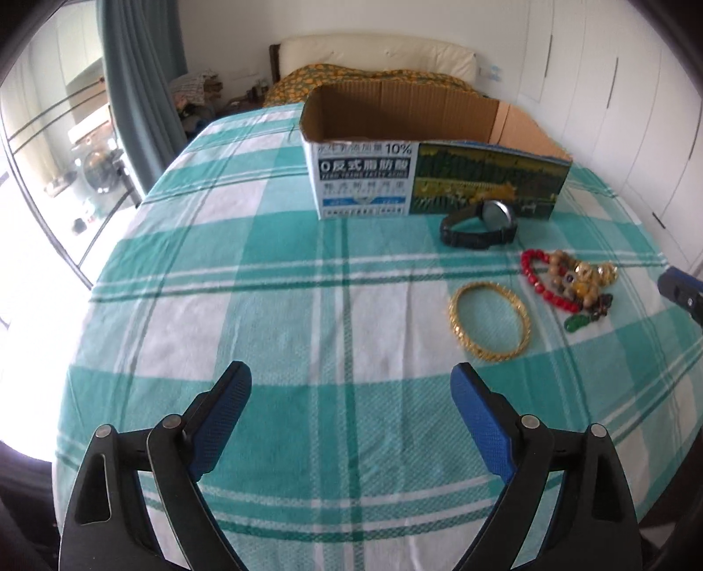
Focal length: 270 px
depth at the spot at (236, 309):
19cm
depth of the spot at (525, 377):
15cm
the spot at (369, 229) minus the spot at (221, 411) depth:
16cm
